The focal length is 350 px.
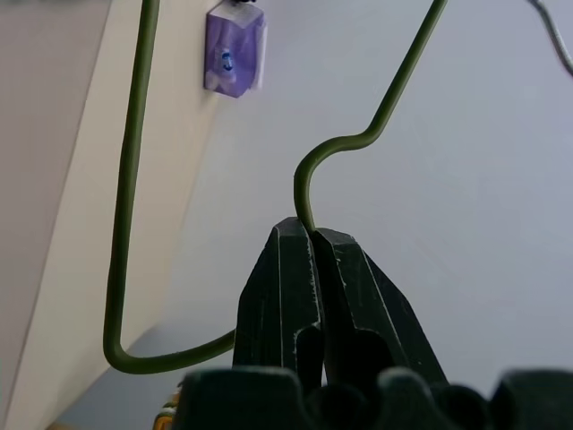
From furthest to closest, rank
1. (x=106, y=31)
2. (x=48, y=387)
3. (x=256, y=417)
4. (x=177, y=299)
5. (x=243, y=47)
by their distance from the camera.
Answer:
(x=177, y=299) > (x=243, y=47) > (x=48, y=387) > (x=106, y=31) > (x=256, y=417)

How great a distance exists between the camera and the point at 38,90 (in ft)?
0.802

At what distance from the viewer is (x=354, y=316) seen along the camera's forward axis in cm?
6.1

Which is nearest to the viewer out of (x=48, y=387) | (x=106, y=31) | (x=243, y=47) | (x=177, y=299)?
(x=106, y=31)

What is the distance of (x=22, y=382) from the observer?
13.26 inches

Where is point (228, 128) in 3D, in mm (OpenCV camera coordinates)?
(-103, -160, 667)

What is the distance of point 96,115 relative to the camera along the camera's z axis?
316 millimetres

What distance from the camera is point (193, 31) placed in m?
0.472

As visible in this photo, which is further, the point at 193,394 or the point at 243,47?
the point at 243,47

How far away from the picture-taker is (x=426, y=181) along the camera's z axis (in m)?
0.653

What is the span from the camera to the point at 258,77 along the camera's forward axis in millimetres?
578

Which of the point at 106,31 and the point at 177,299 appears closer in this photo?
the point at 106,31

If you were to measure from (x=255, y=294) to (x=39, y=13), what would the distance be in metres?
0.261

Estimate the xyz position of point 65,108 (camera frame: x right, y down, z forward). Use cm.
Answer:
(-17.2, -8.2, 27.6)

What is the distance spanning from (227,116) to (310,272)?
63.6 cm

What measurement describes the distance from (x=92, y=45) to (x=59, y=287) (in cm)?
23.0

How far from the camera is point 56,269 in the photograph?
33.2cm

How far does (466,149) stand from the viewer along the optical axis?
646 millimetres

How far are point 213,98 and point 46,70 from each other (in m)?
0.410

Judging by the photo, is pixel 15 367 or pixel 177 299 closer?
pixel 15 367

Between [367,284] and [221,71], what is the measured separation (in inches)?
20.99

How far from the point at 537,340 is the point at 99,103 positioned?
814mm

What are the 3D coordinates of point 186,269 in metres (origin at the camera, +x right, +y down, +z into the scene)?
(-0.189, 0.110, 0.691)
